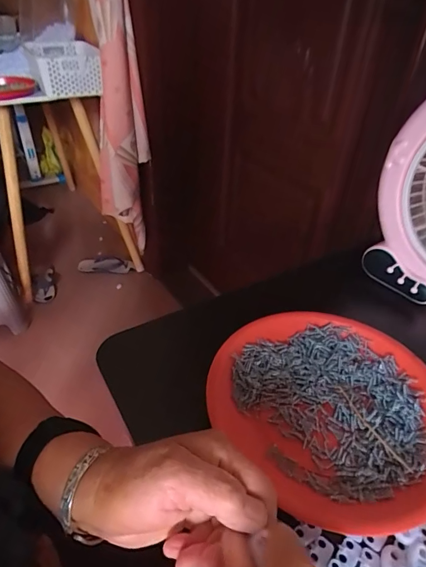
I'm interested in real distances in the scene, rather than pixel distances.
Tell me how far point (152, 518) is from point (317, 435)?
16.0 cm

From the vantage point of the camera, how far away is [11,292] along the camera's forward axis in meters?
1.345

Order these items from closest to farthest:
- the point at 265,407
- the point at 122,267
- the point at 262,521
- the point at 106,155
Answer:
1. the point at 262,521
2. the point at 265,407
3. the point at 106,155
4. the point at 122,267

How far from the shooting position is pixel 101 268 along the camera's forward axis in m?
1.707

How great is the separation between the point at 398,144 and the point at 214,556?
40.6 centimetres

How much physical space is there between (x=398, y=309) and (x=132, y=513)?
1.260 ft

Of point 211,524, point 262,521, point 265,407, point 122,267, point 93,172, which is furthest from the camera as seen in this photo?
point 93,172

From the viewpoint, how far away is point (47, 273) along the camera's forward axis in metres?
1.626

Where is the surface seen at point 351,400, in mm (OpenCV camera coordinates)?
(120, 101, 340)

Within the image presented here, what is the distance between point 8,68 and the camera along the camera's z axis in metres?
1.420

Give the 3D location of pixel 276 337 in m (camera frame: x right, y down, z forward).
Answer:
(0.062, 0.052, 0.381)

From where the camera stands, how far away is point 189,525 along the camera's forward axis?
0.251m

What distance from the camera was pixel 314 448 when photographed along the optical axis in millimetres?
309

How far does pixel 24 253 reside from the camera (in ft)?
4.670

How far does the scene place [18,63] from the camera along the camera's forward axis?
4.540ft

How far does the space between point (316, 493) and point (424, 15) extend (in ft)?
1.695

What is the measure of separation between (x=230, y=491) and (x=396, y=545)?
5.35 inches

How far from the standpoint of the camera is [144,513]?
204 mm

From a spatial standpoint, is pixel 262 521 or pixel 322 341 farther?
pixel 322 341

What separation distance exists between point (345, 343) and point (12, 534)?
11.84 inches

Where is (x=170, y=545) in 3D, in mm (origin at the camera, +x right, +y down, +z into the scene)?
(-26, 159, 238)

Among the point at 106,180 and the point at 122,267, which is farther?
the point at 122,267

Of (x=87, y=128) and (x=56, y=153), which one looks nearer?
(x=87, y=128)
